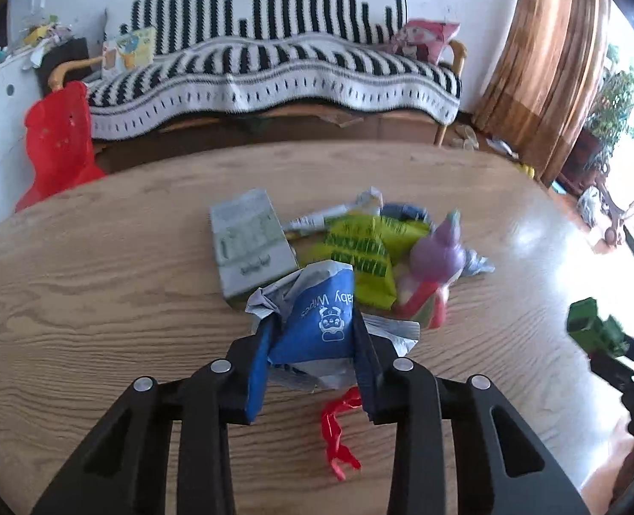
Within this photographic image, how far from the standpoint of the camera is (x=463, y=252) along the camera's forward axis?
0.517 ft

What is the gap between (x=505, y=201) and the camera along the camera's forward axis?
1.013 feet

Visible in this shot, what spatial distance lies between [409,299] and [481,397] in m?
0.099

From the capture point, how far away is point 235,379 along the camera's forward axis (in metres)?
0.072

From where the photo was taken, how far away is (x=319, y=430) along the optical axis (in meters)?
0.137

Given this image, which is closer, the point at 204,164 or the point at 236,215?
the point at 236,215

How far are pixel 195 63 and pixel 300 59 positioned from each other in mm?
346

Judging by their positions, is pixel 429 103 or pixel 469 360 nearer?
pixel 469 360

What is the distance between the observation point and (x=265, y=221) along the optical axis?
0.674ft

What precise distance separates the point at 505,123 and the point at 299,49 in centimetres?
174.1

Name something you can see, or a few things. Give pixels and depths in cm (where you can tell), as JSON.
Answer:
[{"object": "grey-green box", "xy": [252, 243], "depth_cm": 19.4}, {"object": "wooden table", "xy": [94, 295], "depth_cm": 17.0}, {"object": "yellow-green packet", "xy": [367, 252], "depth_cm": 16.9}, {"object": "truck", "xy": [594, 328]}, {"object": "red ribbon", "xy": [337, 431], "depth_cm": 13.3}, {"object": "crumpled blue-and-white baby wipes packet", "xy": [325, 298], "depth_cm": 11.4}]

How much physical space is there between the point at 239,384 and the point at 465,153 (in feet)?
1.559

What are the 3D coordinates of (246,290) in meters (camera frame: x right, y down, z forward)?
(-0.047, 0.022, 0.172)

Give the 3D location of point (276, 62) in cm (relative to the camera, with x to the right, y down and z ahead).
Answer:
(-12.4, -61.3, 65.0)

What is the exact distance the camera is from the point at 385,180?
0.295 m

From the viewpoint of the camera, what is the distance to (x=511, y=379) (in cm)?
15.8

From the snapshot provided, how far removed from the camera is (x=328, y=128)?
129.1 cm

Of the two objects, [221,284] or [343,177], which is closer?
[221,284]
